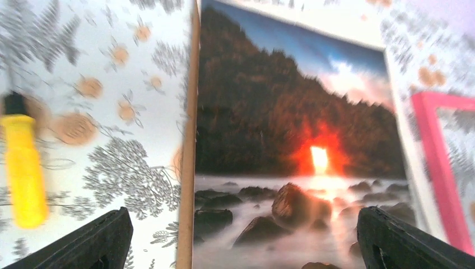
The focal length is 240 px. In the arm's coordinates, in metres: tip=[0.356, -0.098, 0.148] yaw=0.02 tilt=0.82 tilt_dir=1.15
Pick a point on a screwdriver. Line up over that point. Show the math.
Screwdriver: pixel (22, 154)
Where the gripper would land: (181, 213)
Error right in the picture: about -0.118 m
Error up in the picture: about 0.043 m
Picture right, in the arm's axes = (cos(yaw), sin(yaw)) = (cos(0.02), sin(0.02)) = (1.000, 0.020)
Picture up, in the arm's axes = (-sin(yaw), cos(yaw)) = (-0.020, 1.000)
Move = error right * picture right + error up * picture up = -0.118 * (1.000, 0.020) + 0.043 * (-0.020, 1.000) = (-0.119, 0.041) m
Target = tip + move = (0.356, -0.098) + (-0.119, 0.041) = (0.237, -0.057) m
Length of the move = sqrt((-0.119)^2 + 0.041^2) = 0.126 m
Already lined up (within 0.02 m)? 0.126 >= 0.02, so no
